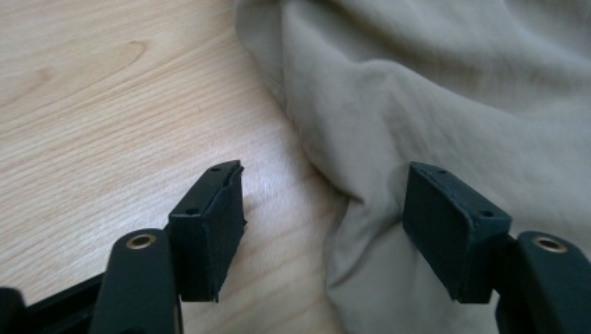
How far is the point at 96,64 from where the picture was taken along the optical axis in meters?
0.134

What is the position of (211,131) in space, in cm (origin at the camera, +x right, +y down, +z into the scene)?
(-3.4, -1.5, 12.2)

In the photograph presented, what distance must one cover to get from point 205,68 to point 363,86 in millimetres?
72

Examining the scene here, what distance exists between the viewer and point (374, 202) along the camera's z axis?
94mm

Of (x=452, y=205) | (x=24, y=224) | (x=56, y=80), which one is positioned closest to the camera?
(x=452, y=205)

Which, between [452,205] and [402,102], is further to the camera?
[402,102]

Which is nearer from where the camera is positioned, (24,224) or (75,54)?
(24,224)

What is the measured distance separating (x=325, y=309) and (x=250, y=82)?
96mm

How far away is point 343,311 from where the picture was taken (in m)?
0.083

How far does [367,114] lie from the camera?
0.106m

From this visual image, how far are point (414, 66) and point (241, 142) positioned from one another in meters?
0.089

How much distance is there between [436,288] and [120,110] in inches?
5.24

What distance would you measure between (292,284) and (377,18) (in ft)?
0.381

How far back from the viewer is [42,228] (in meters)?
0.102

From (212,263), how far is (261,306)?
0.036 metres

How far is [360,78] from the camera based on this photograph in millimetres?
111

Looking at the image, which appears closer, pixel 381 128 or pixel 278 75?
pixel 381 128

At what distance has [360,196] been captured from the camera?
0.094m

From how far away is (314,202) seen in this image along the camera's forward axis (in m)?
0.110

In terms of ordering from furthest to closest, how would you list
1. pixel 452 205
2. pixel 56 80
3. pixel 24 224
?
pixel 56 80
pixel 24 224
pixel 452 205

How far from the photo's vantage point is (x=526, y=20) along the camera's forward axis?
0.520ft

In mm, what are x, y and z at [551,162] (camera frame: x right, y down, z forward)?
(94, -2, 110)

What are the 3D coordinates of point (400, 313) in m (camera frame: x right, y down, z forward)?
(0.029, 0.041, 0.084)
